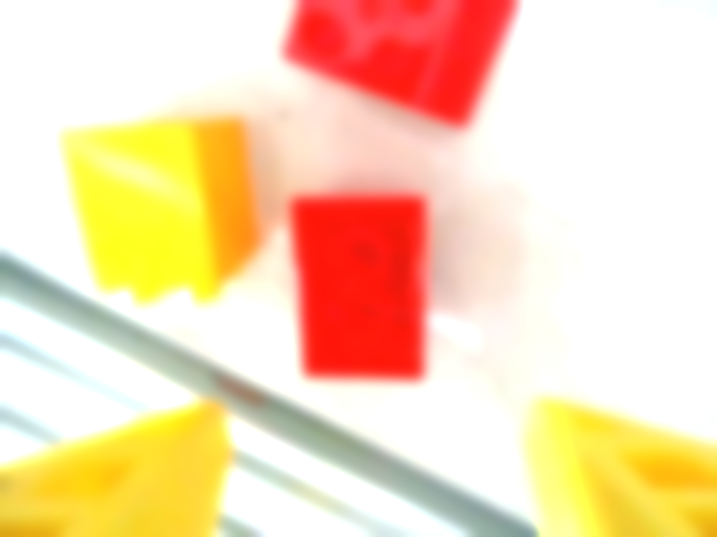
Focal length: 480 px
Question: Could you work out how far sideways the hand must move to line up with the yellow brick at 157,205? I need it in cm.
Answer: Left by 4.9 cm

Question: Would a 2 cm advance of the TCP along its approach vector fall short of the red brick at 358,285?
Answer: Yes

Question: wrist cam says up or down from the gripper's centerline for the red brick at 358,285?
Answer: Up

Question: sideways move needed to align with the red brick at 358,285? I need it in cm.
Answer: Left by 0.4 cm

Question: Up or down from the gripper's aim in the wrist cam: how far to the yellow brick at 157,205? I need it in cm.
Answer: Up by 3.2 cm

